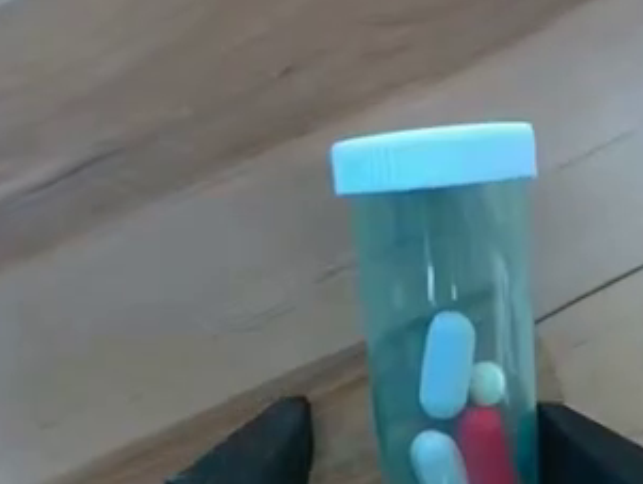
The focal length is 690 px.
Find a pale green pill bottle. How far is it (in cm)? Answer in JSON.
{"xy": [443, 352], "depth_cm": 10.4}
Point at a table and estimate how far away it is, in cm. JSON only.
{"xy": [3, 246], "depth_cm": 11.6}
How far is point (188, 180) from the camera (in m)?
0.12
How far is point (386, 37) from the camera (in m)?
0.11
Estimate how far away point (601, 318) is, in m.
0.12
